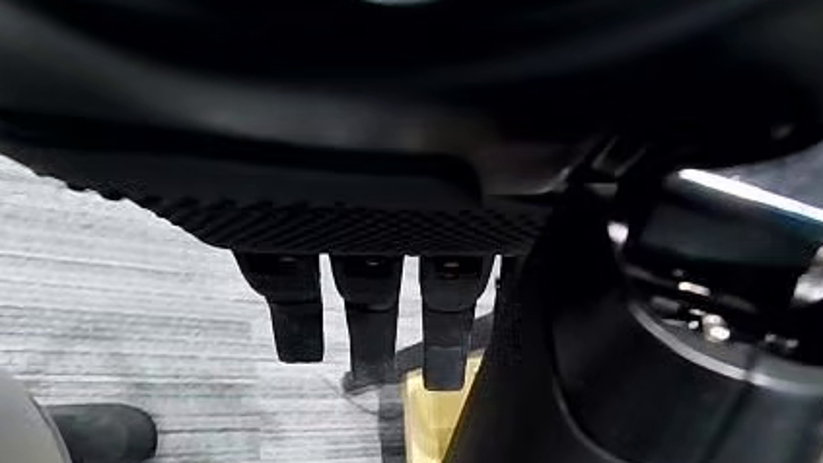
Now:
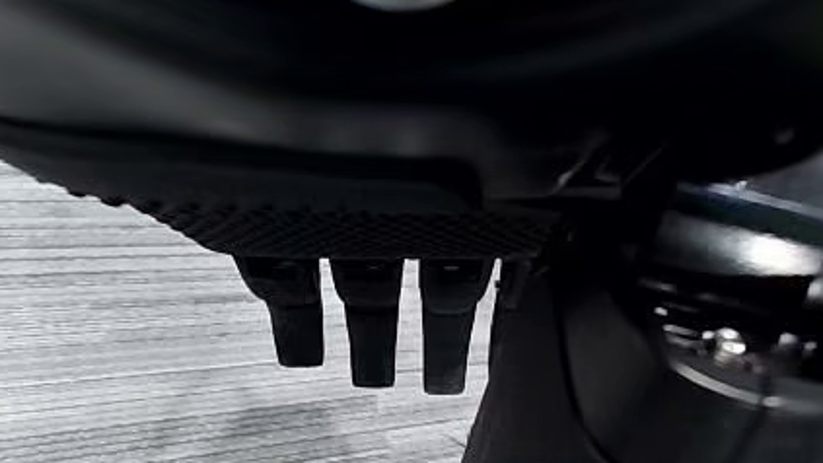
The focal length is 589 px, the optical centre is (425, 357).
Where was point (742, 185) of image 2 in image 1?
moved
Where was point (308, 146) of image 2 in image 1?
on the gripper
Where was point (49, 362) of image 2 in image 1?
out of view
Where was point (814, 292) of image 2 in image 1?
on the gripper
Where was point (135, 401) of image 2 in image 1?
out of view
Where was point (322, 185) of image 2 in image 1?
on the gripper
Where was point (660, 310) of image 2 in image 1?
on the gripper
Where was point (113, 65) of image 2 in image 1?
on the gripper
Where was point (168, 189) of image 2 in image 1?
on the gripper
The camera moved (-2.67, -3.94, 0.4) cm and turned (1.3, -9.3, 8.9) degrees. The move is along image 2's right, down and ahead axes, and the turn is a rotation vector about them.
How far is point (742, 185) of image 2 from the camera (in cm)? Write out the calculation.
Match in image 1: it moved, so can't triangulate
Depth ~ 5.5 cm
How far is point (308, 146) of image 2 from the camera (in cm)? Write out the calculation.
Match in image 1: it moves with the camera, so can't triangulate
Depth ~ 5.6 cm
